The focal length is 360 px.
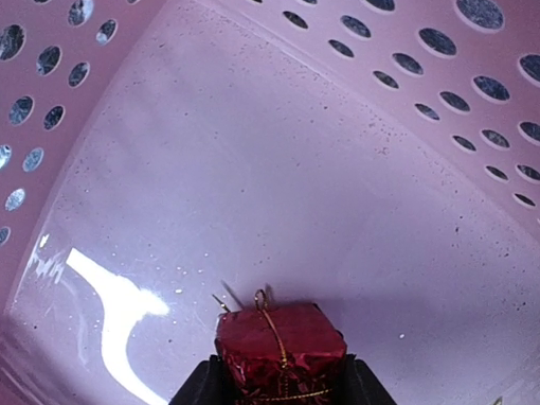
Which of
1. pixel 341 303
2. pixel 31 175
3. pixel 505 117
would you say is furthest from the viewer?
pixel 341 303

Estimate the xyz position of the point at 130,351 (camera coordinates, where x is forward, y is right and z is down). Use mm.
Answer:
(124, -53, 57)

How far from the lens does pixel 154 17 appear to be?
0.108m

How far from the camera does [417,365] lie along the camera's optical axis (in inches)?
4.93

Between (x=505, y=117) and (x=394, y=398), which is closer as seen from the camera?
(x=505, y=117)

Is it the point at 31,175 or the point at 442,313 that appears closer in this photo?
the point at 31,175

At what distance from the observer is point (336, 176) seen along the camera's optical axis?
4.61 inches

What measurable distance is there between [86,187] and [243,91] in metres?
0.064

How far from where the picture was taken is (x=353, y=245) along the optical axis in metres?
0.120

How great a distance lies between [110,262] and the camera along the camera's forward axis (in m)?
0.120

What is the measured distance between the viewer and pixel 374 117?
11.5cm

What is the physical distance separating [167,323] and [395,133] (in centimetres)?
10.4

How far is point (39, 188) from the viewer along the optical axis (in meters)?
0.107

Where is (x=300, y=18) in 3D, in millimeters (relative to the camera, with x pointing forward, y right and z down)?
(88, 8, -49)

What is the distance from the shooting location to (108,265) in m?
0.120

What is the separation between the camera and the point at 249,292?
12.2cm

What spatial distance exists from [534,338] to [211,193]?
152mm

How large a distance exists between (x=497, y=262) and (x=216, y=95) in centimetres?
12.1

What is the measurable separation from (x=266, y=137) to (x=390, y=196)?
0.046 m

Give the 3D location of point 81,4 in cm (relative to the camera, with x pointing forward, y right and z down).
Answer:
(7.3, -4.8, -4.9)

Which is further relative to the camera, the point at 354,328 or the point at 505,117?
the point at 354,328

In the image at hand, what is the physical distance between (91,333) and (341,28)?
13.4 centimetres

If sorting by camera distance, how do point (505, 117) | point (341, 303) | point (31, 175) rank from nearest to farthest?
point (505, 117), point (31, 175), point (341, 303)
